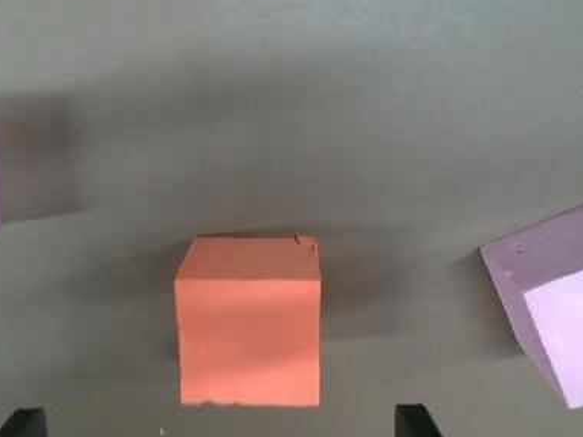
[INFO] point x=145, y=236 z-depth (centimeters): 30.0
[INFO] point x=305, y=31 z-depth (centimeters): 27.0
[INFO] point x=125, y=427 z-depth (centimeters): 33.1
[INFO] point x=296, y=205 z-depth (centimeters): 29.4
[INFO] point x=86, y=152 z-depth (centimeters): 28.8
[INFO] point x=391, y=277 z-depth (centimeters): 30.4
